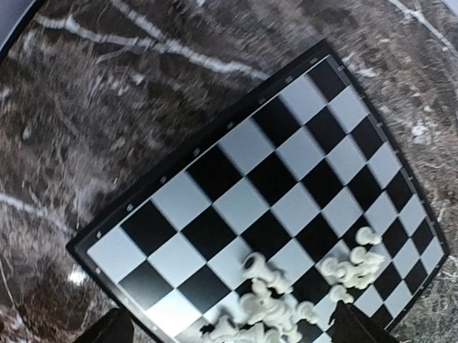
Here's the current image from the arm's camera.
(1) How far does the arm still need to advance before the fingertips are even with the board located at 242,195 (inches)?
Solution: 5.0
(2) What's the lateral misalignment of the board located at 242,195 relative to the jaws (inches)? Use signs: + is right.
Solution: 0.3
